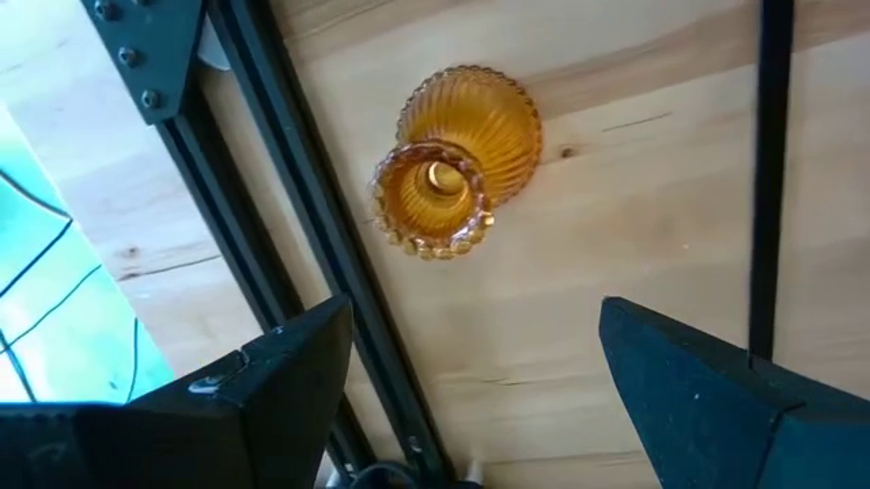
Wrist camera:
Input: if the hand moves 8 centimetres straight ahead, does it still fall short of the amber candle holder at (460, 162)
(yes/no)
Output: No
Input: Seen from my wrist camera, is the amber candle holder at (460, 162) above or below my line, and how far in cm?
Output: Up by 3.5 centimetres
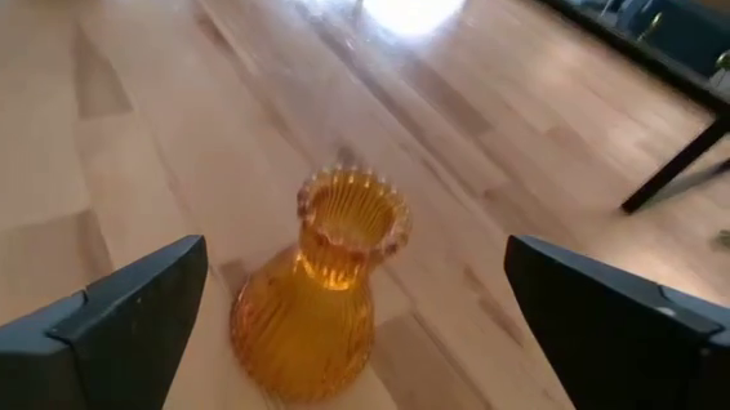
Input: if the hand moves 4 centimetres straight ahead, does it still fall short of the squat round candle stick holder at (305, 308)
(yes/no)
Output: No
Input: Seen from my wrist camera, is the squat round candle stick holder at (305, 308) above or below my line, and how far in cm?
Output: Down by 4.2 centimetres
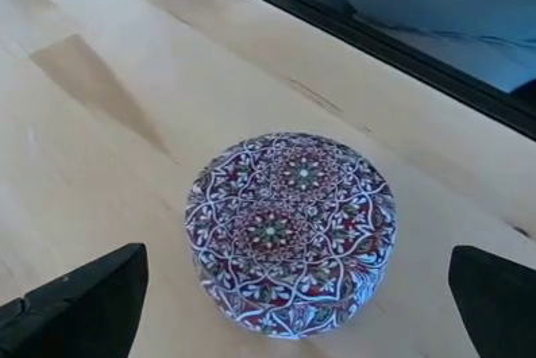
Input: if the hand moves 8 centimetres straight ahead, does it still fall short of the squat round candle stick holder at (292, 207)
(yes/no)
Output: No
